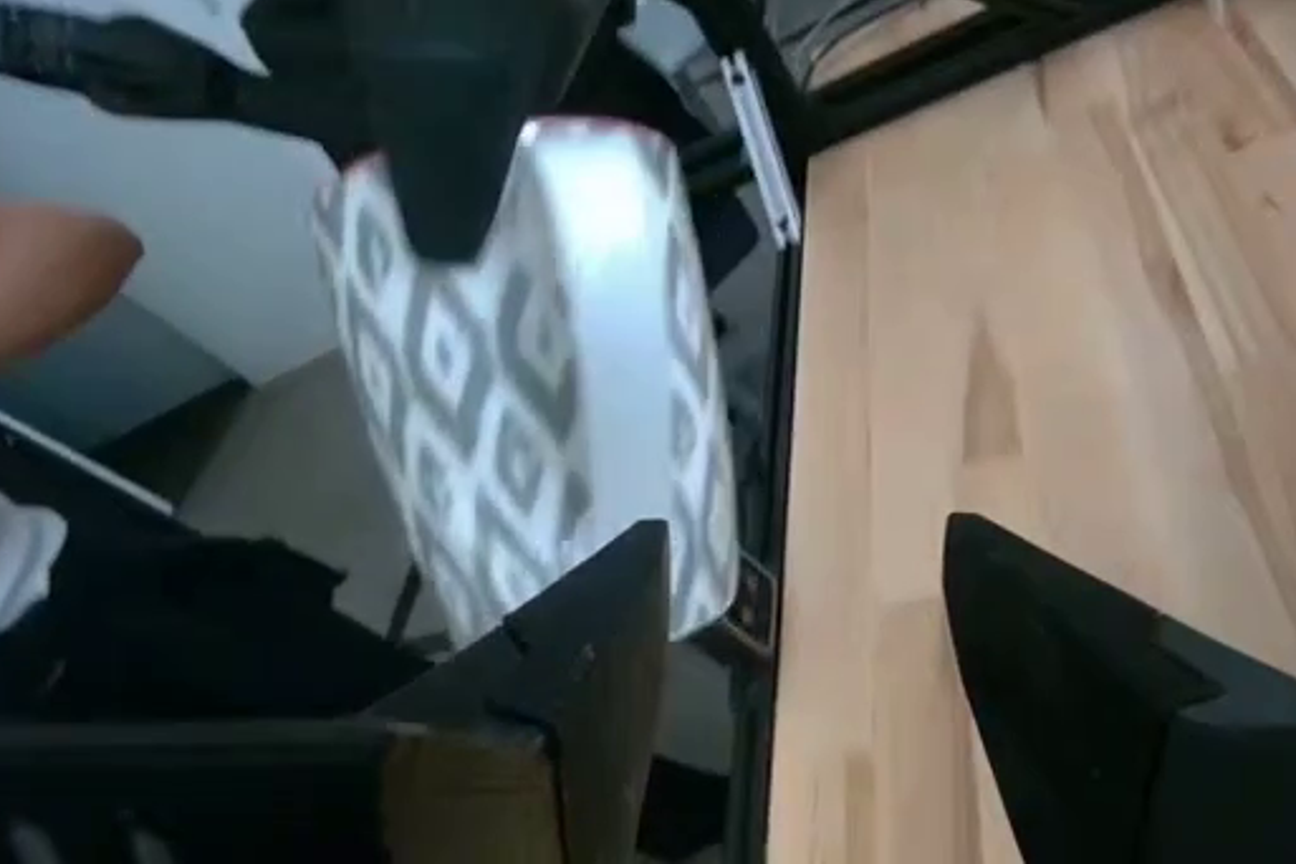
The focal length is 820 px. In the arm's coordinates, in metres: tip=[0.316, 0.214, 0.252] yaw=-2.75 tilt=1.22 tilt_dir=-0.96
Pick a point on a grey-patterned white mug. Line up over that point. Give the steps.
Grey-patterned white mug: pixel (529, 354)
Spot straight below the gripper: below the picture
Error right in the picture ≈ -0.044 m
Error up in the picture ≈ 0.047 m
Picture right, in the arm's axes = (cos(yaw), sin(yaw)) = (cos(-2.75), sin(-2.75)) = (-0.924, -0.382)
Picture up, in the arm's axes = (-sin(yaw), cos(yaw)) = (0.382, -0.924)
Move = error right × picture right + error up × picture up = -0.044 × (-0.924, -0.382) + 0.047 × (0.382, -0.924) = (0.059, -0.027) m
New position = tip + move = (0.316, 0.214) + (0.059, -0.027) = (0.375, 0.187) m
Length of the move = √(0.059² + (-0.027)²) = 0.065 m
Lined up before moving (within 0.02 m)? 0.065 ≥ 0.02, so no
